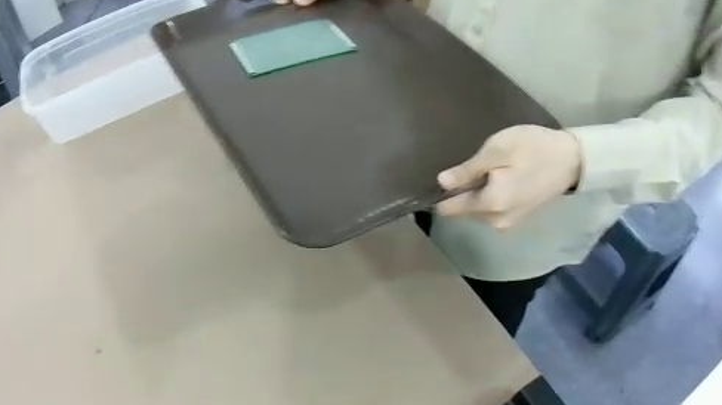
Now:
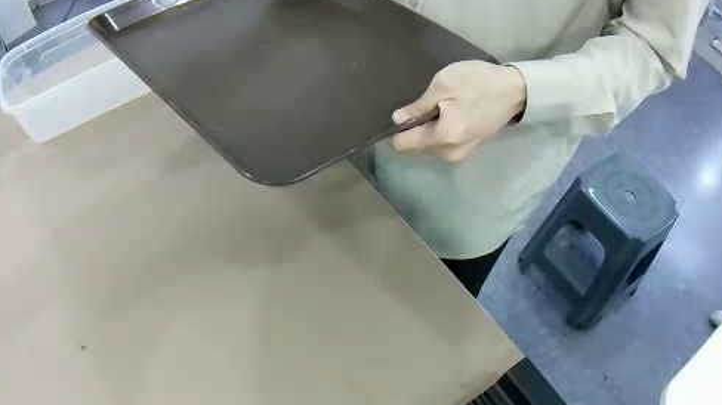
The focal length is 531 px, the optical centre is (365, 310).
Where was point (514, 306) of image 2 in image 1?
[531, 318]
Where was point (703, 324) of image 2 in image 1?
[720, 338]
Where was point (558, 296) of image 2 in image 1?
[577, 309]
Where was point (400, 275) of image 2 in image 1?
[417, 288]
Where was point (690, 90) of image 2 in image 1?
hidden
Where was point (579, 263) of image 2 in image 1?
[598, 276]
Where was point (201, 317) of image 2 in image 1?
[217, 324]
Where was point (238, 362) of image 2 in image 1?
[253, 371]
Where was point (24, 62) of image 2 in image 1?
[49, 60]
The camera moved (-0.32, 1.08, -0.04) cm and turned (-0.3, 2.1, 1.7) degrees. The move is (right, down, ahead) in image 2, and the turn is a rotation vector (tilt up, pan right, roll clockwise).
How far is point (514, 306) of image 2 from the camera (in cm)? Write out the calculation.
In image 1: (531, 318)
Lens distortion: small
Without the rotation = (531, 318) rotated by (0.3, -2.1, -1.7) degrees = (510, 311)
Disparity in y = 311 − 306 = 5 px, too small to triangulate
Depth ≈ 156.4 cm
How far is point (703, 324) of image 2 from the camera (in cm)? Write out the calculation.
In image 1: (720, 338)
Lens distortion: too large to triangulate
Depth ≈ 155.3 cm
